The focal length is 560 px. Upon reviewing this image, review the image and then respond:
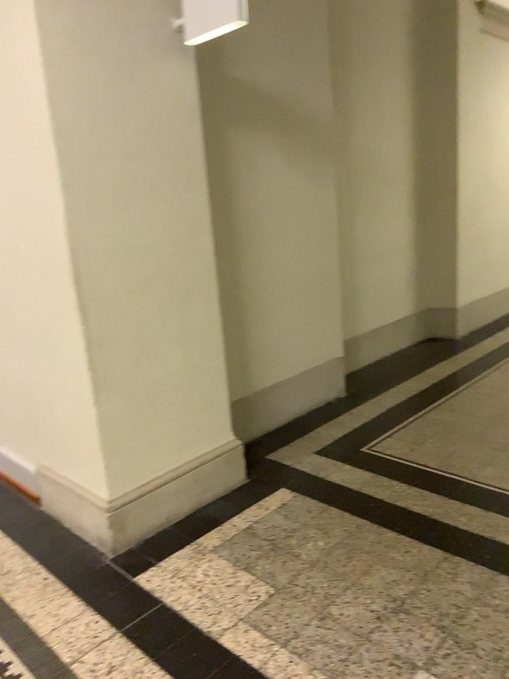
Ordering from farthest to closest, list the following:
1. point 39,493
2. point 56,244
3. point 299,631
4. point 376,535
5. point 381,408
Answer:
point 381,408 → point 39,493 → point 376,535 → point 56,244 → point 299,631

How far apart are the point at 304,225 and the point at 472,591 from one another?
242 cm

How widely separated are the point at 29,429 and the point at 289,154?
2.25m

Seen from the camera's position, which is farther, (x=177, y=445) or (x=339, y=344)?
(x=339, y=344)

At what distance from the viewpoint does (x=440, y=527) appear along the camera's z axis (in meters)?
2.49

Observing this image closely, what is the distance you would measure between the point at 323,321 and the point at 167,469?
174 cm

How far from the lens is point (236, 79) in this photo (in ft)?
10.5

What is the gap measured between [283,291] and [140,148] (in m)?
1.53

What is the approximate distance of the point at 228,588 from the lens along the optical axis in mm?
2225

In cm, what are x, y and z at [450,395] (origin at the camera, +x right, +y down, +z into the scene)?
(142, 42, 411)

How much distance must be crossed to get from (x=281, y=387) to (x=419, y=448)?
0.97m

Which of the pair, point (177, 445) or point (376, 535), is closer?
point (376, 535)

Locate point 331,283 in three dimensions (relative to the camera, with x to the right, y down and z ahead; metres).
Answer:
(0.54, -0.38, 3.99)

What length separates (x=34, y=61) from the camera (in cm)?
210

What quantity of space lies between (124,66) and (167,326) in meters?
1.12

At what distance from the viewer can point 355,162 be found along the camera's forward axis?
453 centimetres

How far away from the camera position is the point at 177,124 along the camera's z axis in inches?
100

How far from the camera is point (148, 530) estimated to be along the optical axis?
2.64 m

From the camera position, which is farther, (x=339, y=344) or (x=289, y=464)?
(x=339, y=344)

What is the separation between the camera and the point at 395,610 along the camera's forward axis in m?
2.04

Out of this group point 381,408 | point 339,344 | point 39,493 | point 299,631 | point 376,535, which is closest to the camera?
point 299,631

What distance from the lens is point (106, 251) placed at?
2.37 meters

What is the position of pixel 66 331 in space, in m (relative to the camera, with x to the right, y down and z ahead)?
(-0.80, -0.03, 2.40)
